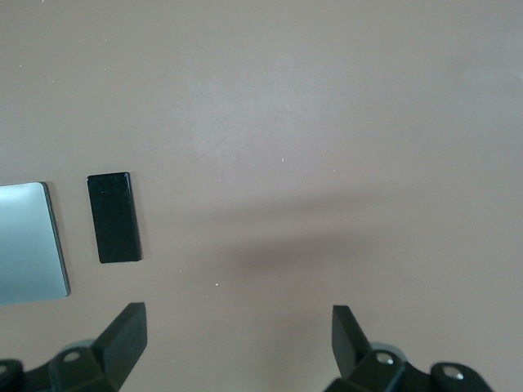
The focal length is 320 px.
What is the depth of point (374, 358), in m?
0.106
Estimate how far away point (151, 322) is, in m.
0.579
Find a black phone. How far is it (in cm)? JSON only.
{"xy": [109, 189], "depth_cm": 54.3}
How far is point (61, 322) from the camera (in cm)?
58.0
